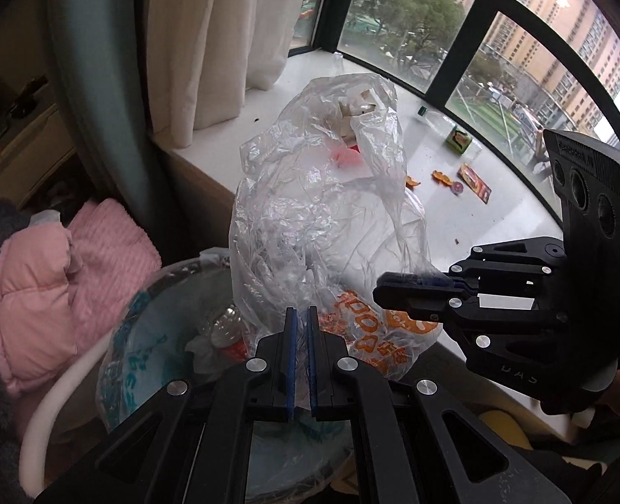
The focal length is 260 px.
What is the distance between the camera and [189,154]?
0.408 m

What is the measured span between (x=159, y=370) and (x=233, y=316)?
0.395ft

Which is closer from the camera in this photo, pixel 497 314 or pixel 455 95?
pixel 497 314

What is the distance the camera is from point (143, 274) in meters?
0.381

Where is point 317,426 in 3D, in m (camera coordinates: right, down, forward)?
(0.010, 0.186, 0.225)

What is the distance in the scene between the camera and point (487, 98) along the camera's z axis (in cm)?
59.7

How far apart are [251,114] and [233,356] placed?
0.480m

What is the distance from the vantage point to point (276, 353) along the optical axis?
0.088m

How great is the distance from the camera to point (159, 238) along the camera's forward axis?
1.911 feet

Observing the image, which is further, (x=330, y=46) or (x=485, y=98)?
(x=330, y=46)

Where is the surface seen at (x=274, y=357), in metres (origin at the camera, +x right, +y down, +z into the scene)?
(-0.012, 0.038, 0.085)

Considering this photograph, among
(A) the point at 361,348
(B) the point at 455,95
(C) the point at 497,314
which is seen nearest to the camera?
(C) the point at 497,314

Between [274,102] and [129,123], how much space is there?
0.337 meters

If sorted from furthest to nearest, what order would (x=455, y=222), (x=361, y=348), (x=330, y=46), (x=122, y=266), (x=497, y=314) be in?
(x=330, y=46) → (x=455, y=222) → (x=122, y=266) → (x=361, y=348) → (x=497, y=314)

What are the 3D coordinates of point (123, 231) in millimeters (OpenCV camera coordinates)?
(-339, -37, 372)

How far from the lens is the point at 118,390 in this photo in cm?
15.0

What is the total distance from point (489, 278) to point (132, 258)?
1.594 ft

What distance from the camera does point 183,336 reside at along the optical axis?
0.869 ft

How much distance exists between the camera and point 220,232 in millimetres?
661

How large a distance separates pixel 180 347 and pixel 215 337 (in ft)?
0.195

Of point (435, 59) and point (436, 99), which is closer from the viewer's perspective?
point (435, 59)

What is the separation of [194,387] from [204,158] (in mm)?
432

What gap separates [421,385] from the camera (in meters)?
0.066
